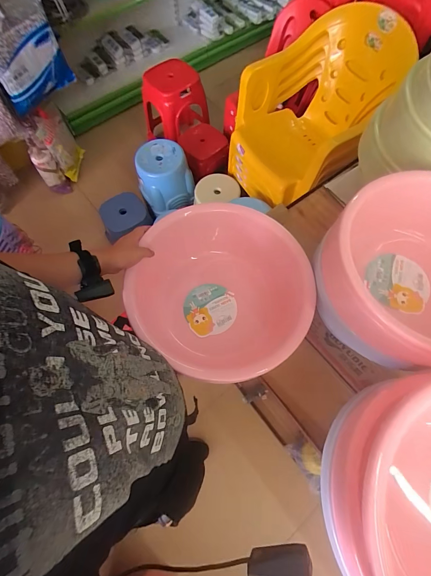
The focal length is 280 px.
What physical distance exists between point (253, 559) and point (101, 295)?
48.2 cm

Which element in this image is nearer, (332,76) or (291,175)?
(332,76)

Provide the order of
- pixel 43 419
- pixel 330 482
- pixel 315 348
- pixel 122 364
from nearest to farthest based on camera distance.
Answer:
1. pixel 43 419
2. pixel 122 364
3. pixel 330 482
4. pixel 315 348

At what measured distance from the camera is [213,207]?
0.70 meters

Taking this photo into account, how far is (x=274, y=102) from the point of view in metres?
1.22

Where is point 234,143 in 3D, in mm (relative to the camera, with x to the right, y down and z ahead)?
(82, -620, 1217)

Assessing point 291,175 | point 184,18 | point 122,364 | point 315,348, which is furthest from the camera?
point 184,18

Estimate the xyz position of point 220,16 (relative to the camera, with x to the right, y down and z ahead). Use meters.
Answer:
(0.035, -2.067, 2.170)

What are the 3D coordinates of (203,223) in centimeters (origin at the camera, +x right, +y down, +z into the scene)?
(-3.0, -16.4, 72.1)

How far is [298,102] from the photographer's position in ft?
4.15

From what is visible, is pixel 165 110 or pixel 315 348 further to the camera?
pixel 165 110

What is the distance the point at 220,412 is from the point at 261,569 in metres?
0.94

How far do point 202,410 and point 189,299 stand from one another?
71.2 cm

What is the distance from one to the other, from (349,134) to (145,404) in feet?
3.32

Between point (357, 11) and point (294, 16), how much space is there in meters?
0.41

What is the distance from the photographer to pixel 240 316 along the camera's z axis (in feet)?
2.40

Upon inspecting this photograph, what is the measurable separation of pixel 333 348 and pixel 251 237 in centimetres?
35.7

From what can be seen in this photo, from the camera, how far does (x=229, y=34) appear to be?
2214 millimetres

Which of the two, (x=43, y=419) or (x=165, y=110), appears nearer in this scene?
(x=43, y=419)

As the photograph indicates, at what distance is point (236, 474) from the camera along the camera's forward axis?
1145 mm

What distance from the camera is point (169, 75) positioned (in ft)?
5.02

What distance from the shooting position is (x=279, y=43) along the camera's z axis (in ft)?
4.57

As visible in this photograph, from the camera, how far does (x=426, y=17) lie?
1.00 metres
